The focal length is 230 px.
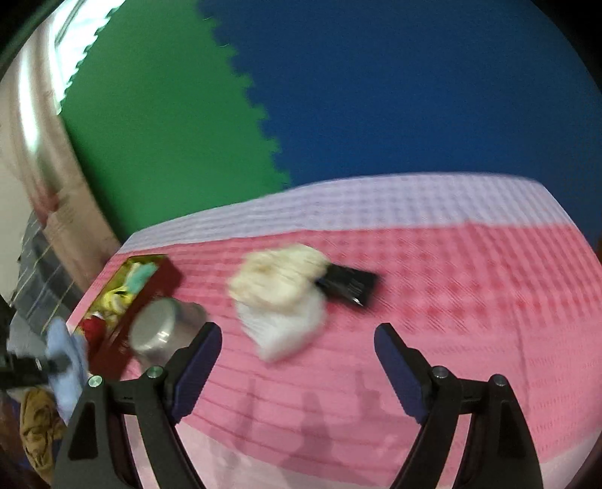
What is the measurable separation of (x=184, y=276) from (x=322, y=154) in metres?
0.328

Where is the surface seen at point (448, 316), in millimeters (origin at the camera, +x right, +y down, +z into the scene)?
(137, 51, 172)

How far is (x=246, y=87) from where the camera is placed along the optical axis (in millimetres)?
335

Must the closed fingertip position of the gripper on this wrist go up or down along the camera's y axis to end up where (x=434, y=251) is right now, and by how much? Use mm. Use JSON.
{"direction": "up", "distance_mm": 46}

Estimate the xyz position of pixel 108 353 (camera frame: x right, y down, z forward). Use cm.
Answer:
(-25.2, 12.4, 21.7)

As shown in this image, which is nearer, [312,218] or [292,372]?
[292,372]

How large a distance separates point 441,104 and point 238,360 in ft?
1.547

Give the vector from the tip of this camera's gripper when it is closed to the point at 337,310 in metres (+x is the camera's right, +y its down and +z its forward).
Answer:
(0.039, 0.012, 0.090)

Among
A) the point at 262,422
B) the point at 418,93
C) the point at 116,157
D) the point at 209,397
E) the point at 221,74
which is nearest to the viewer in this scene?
the point at 262,422

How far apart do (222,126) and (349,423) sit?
20.24 inches

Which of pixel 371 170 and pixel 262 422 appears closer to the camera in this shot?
pixel 262 422

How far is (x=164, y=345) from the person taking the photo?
0.701 feet

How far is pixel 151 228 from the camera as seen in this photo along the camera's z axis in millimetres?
634

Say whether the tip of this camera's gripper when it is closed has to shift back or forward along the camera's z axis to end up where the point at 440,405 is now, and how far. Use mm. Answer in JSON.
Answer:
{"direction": "back", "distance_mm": 78}

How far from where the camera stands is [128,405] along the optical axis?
53 millimetres

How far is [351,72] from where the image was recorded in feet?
0.912

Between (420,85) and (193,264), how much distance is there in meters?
0.496

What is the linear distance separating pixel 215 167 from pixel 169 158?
14.3cm

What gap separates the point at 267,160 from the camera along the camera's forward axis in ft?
1.440

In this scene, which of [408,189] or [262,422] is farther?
[408,189]

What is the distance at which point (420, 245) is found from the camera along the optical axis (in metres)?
0.247

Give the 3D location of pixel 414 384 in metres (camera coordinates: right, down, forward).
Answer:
(0.042, 0.044, 0.066)

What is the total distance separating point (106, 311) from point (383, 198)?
51.0 cm

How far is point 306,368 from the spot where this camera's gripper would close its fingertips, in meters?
0.081

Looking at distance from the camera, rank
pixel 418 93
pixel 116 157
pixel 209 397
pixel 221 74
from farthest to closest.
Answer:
pixel 116 157 > pixel 221 74 > pixel 418 93 > pixel 209 397

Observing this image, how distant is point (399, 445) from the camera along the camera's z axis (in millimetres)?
113

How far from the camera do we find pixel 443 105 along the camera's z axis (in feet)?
0.867
